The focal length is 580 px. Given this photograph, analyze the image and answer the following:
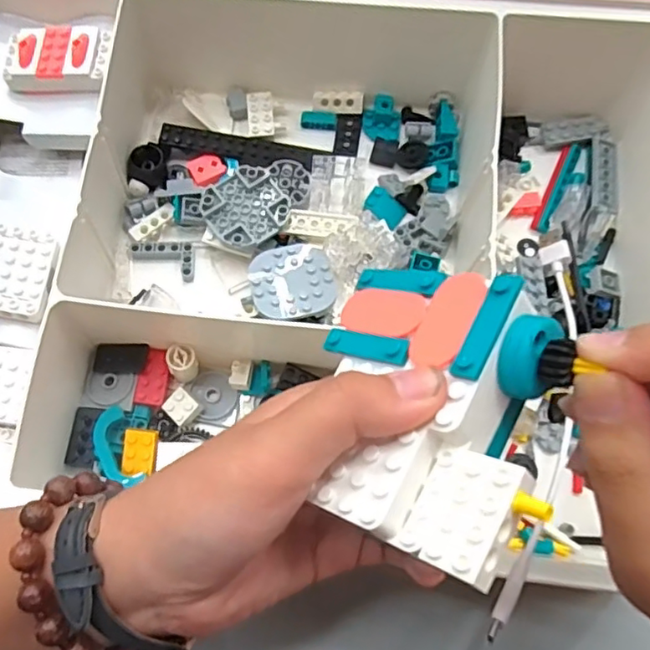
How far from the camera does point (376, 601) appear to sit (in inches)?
11.94

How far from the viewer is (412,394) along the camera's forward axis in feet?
0.51

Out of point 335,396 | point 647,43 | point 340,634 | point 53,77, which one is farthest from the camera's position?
point 647,43

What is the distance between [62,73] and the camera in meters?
0.33

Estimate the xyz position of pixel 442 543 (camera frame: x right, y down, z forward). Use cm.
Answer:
(2.9, 5.6, 14.8)

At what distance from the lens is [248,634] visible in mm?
290

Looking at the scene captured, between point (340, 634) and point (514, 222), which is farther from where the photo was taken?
point (514, 222)

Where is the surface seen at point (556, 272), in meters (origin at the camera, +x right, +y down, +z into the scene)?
(0.129, -0.027, 0.357)

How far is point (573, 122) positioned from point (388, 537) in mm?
335

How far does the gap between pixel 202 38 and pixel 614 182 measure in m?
0.28

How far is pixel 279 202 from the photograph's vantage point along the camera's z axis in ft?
1.16

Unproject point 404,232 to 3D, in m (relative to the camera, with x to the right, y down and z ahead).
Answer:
(0.045, -0.054, 0.369)

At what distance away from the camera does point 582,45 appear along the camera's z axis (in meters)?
0.38

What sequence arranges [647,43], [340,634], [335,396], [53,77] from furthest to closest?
1. [647,43]
2. [53,77]
3. [340,634]
4. [335,396]

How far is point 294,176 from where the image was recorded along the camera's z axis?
373 mm

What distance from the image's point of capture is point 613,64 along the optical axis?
38.1cm

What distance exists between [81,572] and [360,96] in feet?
1.10

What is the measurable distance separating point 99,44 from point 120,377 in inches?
7.35

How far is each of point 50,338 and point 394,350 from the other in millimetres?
175

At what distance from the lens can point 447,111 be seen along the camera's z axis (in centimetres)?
39.3

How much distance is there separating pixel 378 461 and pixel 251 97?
0.30m

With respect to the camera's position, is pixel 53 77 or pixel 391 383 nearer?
pixel 391 383
